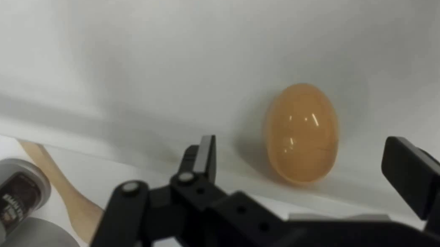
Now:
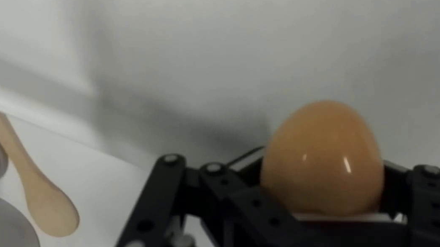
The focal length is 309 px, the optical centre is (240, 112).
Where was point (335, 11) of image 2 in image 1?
[296, 29]
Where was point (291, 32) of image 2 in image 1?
[265, 49]
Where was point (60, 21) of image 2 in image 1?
[84, 68]
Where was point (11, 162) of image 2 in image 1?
[53, 187]
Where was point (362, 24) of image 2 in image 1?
[317, 36]
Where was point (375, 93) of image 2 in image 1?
[337, 86]
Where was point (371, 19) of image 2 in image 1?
[323, 31]
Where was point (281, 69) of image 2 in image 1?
[262, 78]
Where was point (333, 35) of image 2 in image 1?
[297, 47]
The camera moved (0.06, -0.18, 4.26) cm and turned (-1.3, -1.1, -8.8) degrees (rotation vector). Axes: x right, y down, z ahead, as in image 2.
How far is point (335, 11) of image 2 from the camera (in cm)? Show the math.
Same point in image 1: (296, 29)
Lens distortion: small
Corrected for the turn = (296, 29) rotated by (1.3, 1.1, 8.8) degrees = (315, 31)
Shift in x = 315 - 335 = -20 px
Pixels from centre = 315 - 240 = 75 px
Depth = (focal length · move right - pixels from centre · move ahead) / shift = (309 · 0.06 - 75 · 4.26) / (-20) = (18.54 - 319.5) / (-20) = -300.96 / (-20) = 15.0 cm
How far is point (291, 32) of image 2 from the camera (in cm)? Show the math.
Same point in image 1: (265, 49)
Lens distortion: small
Corrected for the turn = (265, 49) rotated by (1.3, 1.1, 8.8) degrees = (281, 47)
Shift in y = 47 - 32 = 15 px
Pixels from centre = 47 - 112 = -65 px
Depth = (focal length · move down - pixels from centre · move ahead) / shift = (309 · (-0.18) - (-65) · 4.26) / 15 = (-55.62 - (-276.9)) / 15 = 221.28 / 15 = 14.8 cm
